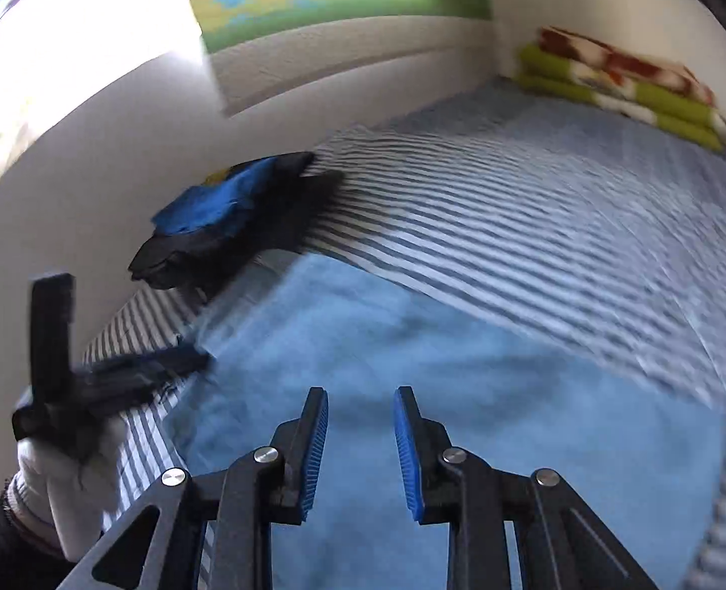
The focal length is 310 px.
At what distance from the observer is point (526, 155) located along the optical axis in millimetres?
522

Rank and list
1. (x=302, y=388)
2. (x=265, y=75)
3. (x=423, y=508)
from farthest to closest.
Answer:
(x=265, y=75)
(x=302, y=388)
(x=423, y=508)

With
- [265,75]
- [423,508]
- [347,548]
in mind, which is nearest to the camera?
[423,508]

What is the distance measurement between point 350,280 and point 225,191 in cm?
22.8

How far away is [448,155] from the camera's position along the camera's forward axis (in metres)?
0.584

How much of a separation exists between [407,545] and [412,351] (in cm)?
14.5

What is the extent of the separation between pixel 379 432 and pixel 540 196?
41.8 cm

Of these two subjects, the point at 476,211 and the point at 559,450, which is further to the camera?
the point at 476,211

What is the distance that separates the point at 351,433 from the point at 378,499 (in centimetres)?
5.4

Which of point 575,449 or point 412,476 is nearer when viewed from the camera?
point 412,476

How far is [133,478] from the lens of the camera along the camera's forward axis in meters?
0.241

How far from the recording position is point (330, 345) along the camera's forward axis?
26.2 centimetres

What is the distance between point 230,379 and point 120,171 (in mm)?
485

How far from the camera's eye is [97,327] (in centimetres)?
47.5

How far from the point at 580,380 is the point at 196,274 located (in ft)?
1.334

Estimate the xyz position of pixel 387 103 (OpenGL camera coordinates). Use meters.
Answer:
(0.074, 0.574, -0.794)

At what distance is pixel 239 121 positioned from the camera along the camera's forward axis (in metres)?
0.543

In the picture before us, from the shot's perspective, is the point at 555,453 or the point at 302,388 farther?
the point at 302,388

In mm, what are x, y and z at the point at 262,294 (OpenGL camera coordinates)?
(-111, 2, -329)

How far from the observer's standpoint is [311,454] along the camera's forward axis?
0.261 ft

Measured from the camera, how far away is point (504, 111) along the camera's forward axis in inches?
31.01

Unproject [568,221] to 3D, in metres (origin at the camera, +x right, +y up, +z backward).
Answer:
(0.284, 0.106, -0.350)

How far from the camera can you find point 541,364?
199 millimetres
